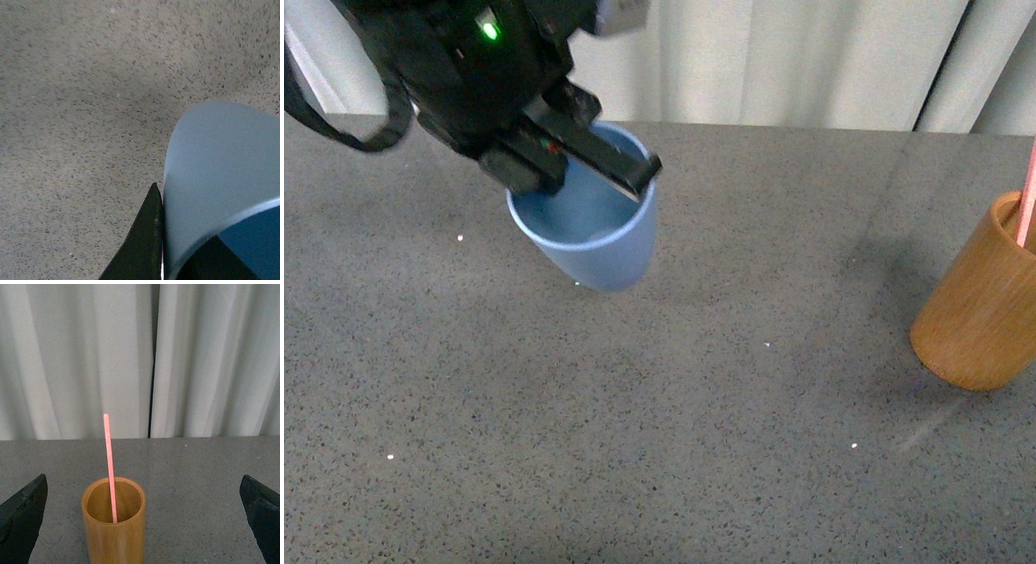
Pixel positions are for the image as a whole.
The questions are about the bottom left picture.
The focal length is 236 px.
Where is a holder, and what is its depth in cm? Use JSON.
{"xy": [112, 538], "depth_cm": 26.6}
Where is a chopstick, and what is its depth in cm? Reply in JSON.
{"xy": [109, 467], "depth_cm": 31.1}
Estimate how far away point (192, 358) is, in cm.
56.6
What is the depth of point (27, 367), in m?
0.553
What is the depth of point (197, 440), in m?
0.639
